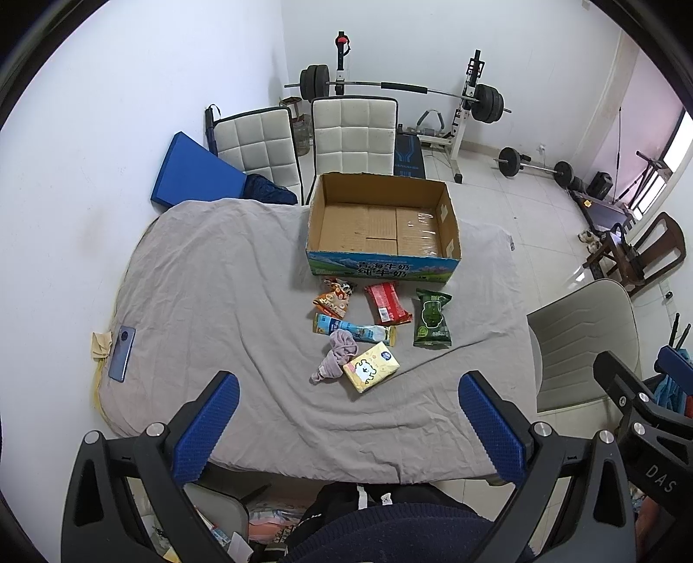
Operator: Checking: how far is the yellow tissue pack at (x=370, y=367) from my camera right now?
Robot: The yellow tissue pack at (x=370, y=367) sits 48cm from the camera.
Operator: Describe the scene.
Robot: A table covered with a grey cloth holds an open cardboard box, several snack packets, a yellow pack and a crumpled purple cloth. Chairs stand around the table, and barbells and other exercise equipment are in the background. Two black grippers with blue pads reach in from the bottom of the view.
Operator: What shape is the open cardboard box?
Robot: Rectangular
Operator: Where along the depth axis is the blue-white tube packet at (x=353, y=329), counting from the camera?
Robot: The camera sees the blue-white tube packet at (x=353, y=329) at a depth of 54cm.
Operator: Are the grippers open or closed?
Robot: The grippers are open.
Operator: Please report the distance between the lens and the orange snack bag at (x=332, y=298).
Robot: From the viewpoint of this photo, the orange snack bag at (x=332, y=298) is 55cm away.
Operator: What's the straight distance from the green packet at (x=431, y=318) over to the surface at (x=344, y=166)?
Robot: From the green packet at (x=431, y=318) to the surface at (x=344, y=166) it is 98cm.
